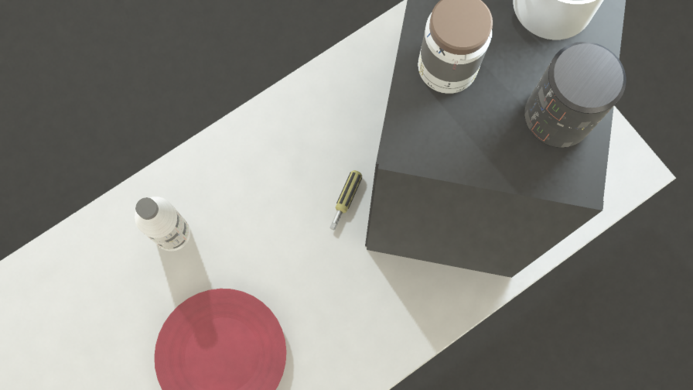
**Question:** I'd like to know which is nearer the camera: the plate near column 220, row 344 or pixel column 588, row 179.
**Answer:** Pixel column 588, row 179 is nearer.

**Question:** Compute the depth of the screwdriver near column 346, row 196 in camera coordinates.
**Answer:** Its depth is about 1.27 m.

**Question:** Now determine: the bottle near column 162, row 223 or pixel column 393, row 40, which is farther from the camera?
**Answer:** It would be pixel column 393, row 40.

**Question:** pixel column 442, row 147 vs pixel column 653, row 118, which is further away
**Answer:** It would be pixel column 653, row 118.

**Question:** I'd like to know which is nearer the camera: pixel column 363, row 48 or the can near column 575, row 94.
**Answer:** That's the can near column 575, row 94.

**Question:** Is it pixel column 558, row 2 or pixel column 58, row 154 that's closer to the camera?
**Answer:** Closer: pixel column 558, row 2

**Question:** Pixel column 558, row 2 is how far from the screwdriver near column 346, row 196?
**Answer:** Somewhere around 0.56 m.

